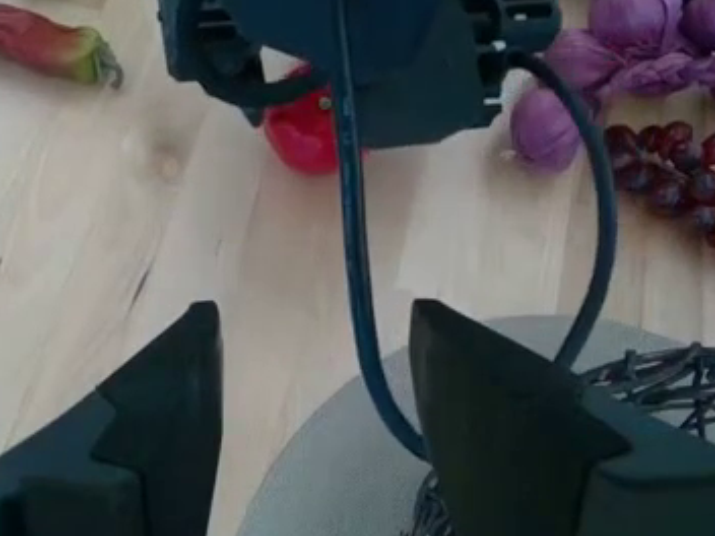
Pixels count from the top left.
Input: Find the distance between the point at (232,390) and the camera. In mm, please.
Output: Around 373mm
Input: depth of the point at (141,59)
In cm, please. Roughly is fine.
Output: Around 42cm
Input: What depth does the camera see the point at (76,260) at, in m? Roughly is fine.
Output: Around 0.38m
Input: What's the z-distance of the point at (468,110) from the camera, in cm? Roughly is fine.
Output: Around 27cm
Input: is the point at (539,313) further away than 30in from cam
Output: Nope
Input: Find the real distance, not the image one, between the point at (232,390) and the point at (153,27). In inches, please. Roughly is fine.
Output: Around 10in
